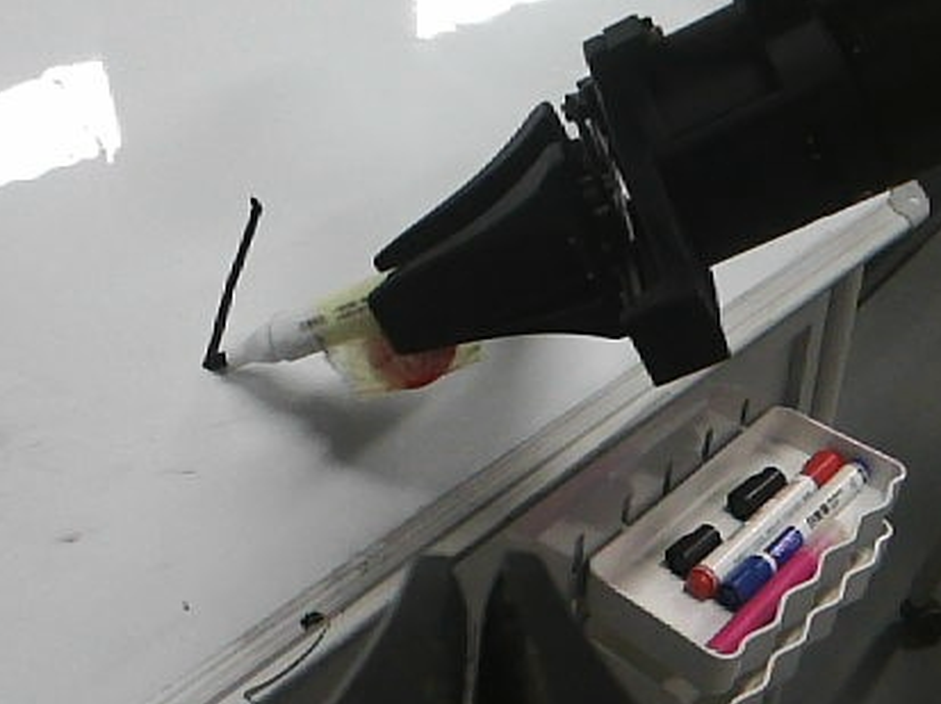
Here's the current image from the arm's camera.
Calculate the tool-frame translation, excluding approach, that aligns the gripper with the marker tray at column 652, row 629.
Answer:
9.0 cm right and 25.7 cm down
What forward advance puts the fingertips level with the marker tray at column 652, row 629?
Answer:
roughly 35.4 cm
